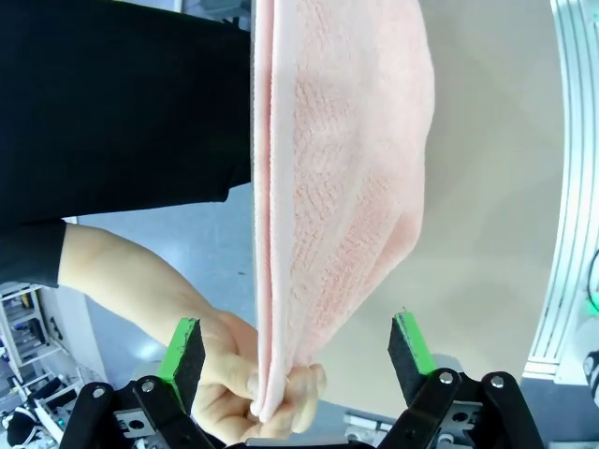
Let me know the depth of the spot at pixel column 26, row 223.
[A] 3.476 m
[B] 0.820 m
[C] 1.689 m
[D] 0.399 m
[D] 0.399 m
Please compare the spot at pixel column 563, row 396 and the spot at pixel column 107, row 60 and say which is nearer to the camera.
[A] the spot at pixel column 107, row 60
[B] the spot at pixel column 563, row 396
[A] the spot at pixel column 107, row 60
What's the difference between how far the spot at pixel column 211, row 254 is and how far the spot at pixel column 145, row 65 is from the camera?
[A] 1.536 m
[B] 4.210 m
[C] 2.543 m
[A] 1.536 m
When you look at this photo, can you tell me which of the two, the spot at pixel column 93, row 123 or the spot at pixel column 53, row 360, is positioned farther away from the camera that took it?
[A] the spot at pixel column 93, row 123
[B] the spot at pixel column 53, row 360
[B] the spot at pixel column 53, row 360
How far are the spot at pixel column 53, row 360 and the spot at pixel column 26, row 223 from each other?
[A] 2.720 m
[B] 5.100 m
[B] 5.100 m
